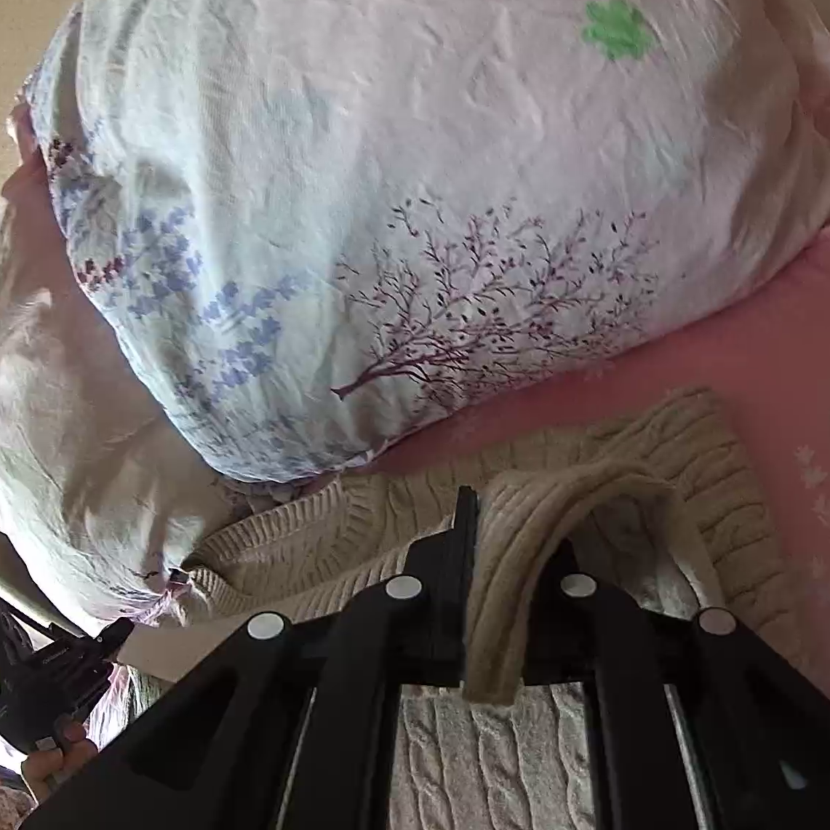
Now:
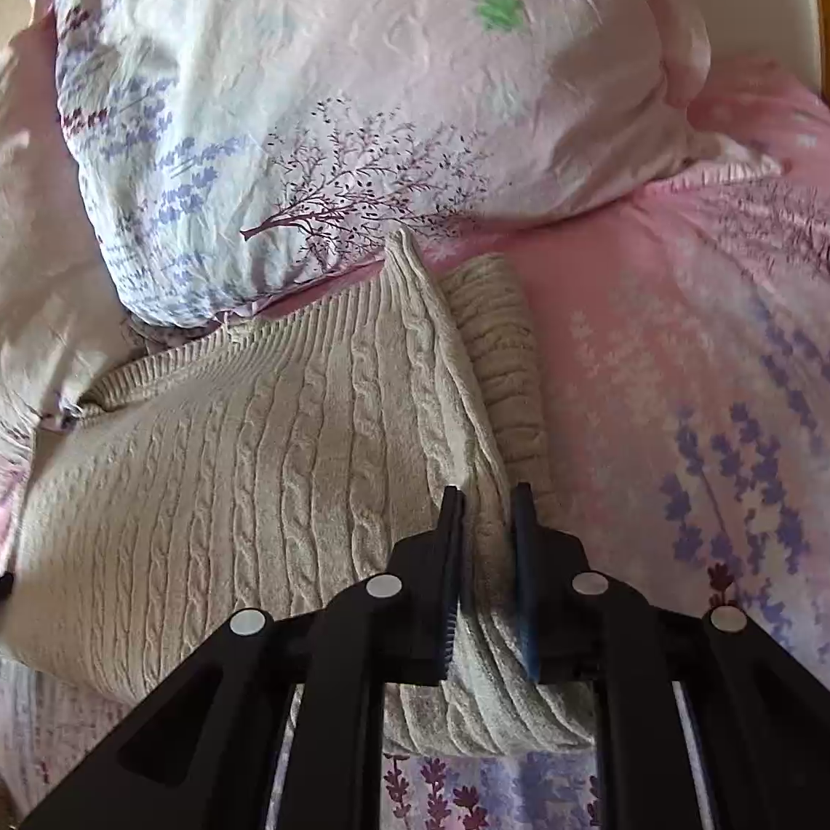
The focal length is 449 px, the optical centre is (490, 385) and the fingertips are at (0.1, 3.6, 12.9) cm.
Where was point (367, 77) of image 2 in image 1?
[456, 160]
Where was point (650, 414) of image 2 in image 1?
out of view
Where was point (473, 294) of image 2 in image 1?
[682, 457]
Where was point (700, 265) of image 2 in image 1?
out of view
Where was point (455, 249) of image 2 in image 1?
[613, 362]
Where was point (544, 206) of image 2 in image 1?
[721, 293]
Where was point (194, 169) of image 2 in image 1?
[249, 323]
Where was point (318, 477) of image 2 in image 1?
[521, 724]
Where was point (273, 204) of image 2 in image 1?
[367, 352]
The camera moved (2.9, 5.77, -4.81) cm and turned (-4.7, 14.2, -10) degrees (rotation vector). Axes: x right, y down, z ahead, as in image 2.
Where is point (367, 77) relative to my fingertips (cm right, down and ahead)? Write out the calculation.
In image 1: (456, 160)
Lens distortion: too large to triangulate
Depth by eye ≈ 16.5 cm
Right of the camera ≈ -5.6 cm
Down from the camera ≈ -14.2 cm
Offset = (right, down, depth) − fingertips = (-5.6, -14.2, 16.5) − (0.1, 3.6, 12.9) = (-5.7, -17.8, 3.6) cm
Would closing now pinch that exact spot? no
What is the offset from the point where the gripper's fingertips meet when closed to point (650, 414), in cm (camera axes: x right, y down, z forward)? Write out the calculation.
In image 1: out of view, so can't triangulate
Depth by eye ≈ 15.4 cm
Right of the camera ≈ 5.8 cm
Down from the camera ≈ 1.0 cm
Offset = (right, down, depth) − fingertips = (5.8, 1.0, 15.4) − (0.1, 3.6, 12.9) = (5.7, -2.6, 2.5) cm
Would closing now pinch that exact spot? no
